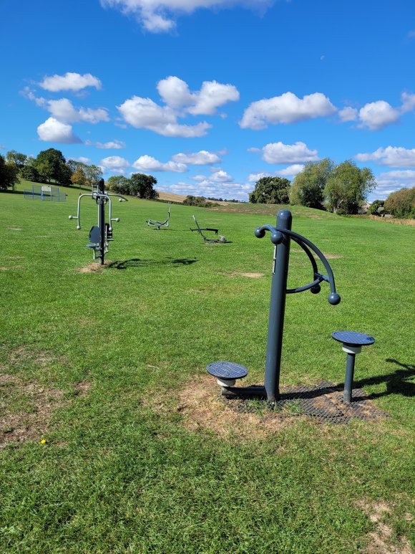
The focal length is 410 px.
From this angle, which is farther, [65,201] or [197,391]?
[65,201]

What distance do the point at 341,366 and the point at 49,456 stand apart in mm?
3191

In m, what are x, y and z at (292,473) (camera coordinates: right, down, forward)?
(0.57, 1.32, 2.76)

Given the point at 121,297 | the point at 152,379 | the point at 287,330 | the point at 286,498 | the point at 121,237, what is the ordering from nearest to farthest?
the point at 286,498, the point at 152,379, the point at 287,330, the point at 121,297, the point at 121,237

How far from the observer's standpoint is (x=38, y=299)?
705cm

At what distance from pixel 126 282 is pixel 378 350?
523 centimetres

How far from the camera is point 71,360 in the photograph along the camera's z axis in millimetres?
4527

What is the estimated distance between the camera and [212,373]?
3.43m

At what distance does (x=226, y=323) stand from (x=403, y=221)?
40.8 m

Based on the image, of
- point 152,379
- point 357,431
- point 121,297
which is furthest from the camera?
point 121,297

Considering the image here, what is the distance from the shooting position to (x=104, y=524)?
229cm

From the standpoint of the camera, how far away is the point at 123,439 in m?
3.07

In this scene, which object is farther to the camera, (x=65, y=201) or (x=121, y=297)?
(x=65, y=201)

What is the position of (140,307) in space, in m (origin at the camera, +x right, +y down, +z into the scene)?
(-1.12, 0.50, 6.85)

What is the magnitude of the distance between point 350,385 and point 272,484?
1.50 meters

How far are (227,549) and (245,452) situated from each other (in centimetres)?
85

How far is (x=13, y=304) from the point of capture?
6648 mm

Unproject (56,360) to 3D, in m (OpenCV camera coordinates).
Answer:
(-1.67, 0.92, 4.52)

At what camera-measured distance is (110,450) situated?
294cm

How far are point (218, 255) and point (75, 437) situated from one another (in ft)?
33.2

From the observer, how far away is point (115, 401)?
3.65 meters

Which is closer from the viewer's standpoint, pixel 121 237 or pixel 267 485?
pixel 267 485

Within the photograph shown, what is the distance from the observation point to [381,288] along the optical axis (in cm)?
900
